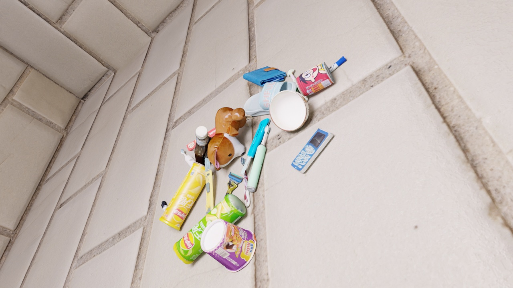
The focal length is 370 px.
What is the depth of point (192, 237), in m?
0.949
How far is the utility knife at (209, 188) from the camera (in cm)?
112.5
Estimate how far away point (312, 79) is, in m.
1.009
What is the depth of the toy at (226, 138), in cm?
114.6
